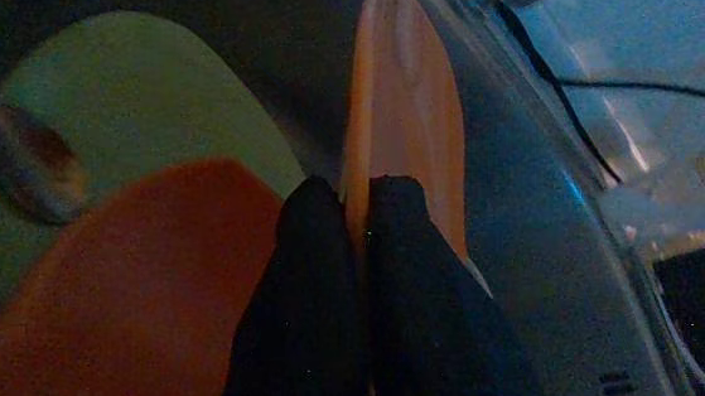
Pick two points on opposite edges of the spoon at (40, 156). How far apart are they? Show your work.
Physical size ≈ 3.7 cm
Endpoints: (6, 193), (60, 135)
Size in pixels = √((60 − 6)² + (193 − 135)²) = 79 px
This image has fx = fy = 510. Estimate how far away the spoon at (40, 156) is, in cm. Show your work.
Distance = focal length × physical size / size in pixels = 510 × 3.7 / 79 = 23.9 cm
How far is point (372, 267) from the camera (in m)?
0.07
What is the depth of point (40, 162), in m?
0.23
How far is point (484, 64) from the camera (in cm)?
34.9
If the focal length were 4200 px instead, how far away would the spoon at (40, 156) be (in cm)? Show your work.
Distance = focal length × physical size / size in pixels = 4200 × 3.7 / 79 = 196.7 cm
